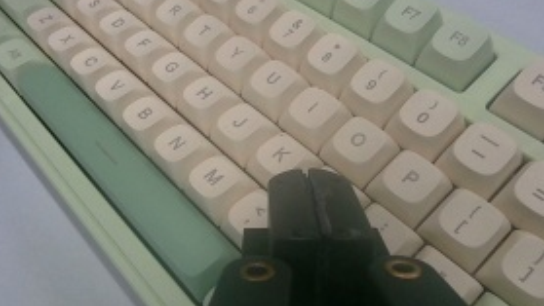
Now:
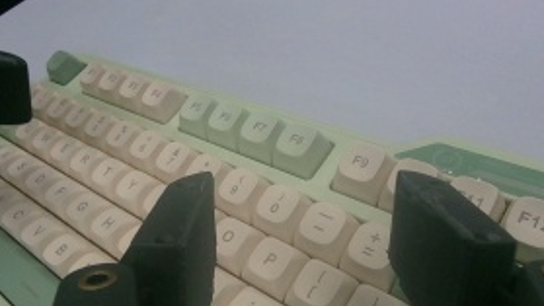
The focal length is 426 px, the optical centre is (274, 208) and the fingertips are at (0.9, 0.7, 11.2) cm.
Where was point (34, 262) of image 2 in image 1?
[106, 120]
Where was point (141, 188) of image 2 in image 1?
[247, 60]
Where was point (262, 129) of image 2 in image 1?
[413, 17]
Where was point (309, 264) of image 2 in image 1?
[457, 193]
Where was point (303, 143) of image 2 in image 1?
[467, 45]
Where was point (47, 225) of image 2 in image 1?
[127, 80]
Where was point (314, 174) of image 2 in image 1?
[468, 87]
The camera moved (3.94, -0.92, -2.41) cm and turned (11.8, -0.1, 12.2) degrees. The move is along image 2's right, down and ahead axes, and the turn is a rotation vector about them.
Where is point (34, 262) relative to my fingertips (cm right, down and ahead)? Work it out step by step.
Same point in image 1: (106, 120)
Lens distortion: small
With the camera's turn undone = (106, 120) rotated by (-11.8, 0.1, -12.2) degrees = (104, 245)
Parallax in x = 104 − 34 = 70 px
Pixels from centre = 104 − 274 = -170 px
Depth = (focal length × move right − pixels from centre × move ahead) / parallax = (426 × 3.94 − (-170) × (-2.41)) / 70 = (1678.44 − 409.7) / 70 = 1268.74 / 70 = 18.1 cm
Right of the camera = (x − centre x) × depth / focal length = (34 − 274) × 18.1 / 426 = -10.2 cm
Down from the camera = (y − centre y) × depth / focal length = (262 − 208) × 18.1 / 426 = 2.3 cm
Offset = (right, down, depth) − fingertips = (-10.2, 2.3, 18.1) − (0.9, 0.7, 11.2) = (-11.1, 1.6, 6.9) cm
Would the fingertips close on that exact spot? no
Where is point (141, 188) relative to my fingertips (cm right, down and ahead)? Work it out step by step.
Same point in image 1: (247, 60)
Lens distortion: small
With the camera's turn undone = (247, 60) rotated by (-11.8, 0.1, -12.2) degrees = (229, 161)
Parallax in x = 229 − 141 = 88 px
Pixels from centre = 229 − 274 = -45 px
Depth = (focal length × move right − pixels from centre × move ahead) / parallax = (426 × 3.94 − (-45) × (-2.41)) / 88 = (1678.44 − 108.45) / 88 = 1569.99 / 88 = 17.8 cm
Right of the camera = (x − centre x) × depth / focal length = (141 − 274) × 17.8 / 426 = -5.6 cm
Down from the camera = (y − centre y) × depth / focal length = (188 − 208) × 17.8 / 426 = -0.8 cm
Offset = (right, down, depth) − fingertips = (-5.6, -0.8, 17.8) − (0.9, 0.7, 11.2) = (-6.5, -1.5, 6.6) cm
Would the fingertips close on that exact spot? no
